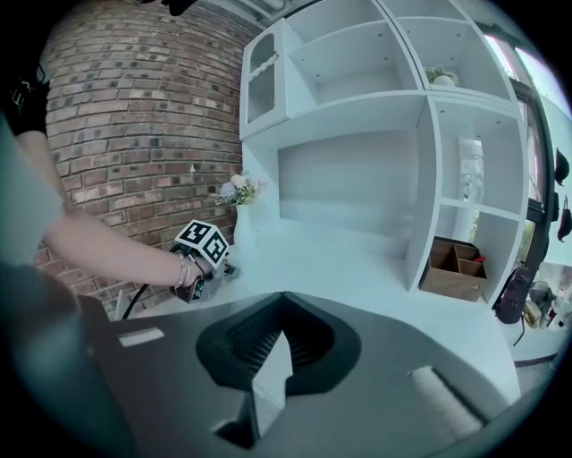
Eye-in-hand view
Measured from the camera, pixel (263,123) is 44.5 cm away.
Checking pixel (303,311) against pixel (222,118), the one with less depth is pixel (303,311).
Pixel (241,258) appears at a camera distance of 51.4 cm.
